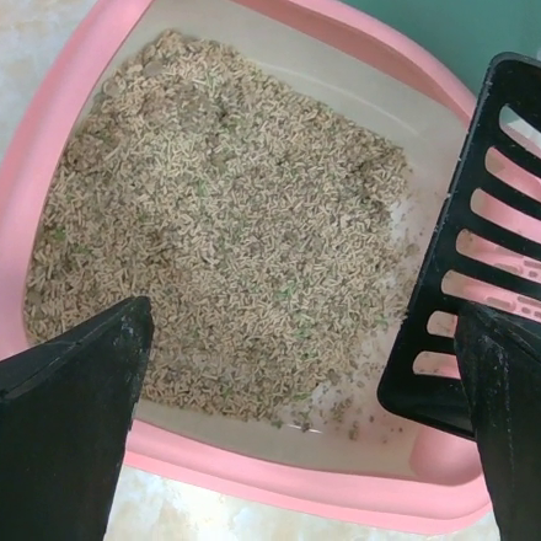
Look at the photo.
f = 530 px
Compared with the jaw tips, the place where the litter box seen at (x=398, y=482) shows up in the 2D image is lower.
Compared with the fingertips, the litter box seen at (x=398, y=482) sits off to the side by 2.2 in right.
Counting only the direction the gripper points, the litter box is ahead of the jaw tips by 0.4 in.
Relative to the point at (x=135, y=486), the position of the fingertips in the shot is higher.
